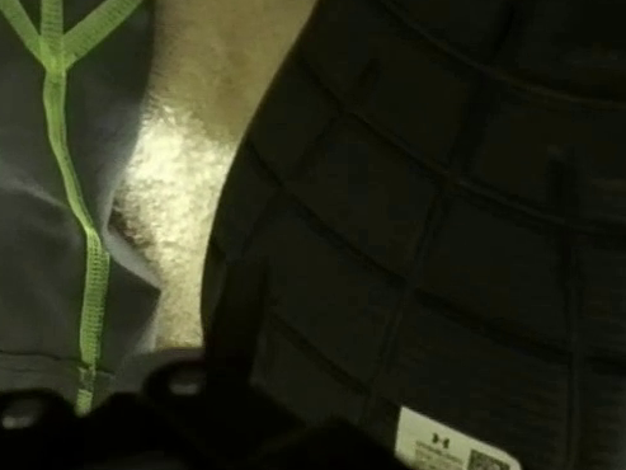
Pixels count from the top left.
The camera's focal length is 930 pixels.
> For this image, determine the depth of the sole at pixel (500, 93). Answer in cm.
16.2
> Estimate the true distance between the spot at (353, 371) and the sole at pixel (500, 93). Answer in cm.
6.6
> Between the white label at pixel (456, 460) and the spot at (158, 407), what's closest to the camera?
spot at (158, 407)
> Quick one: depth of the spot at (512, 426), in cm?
17.5
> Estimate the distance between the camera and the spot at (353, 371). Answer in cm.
19.3
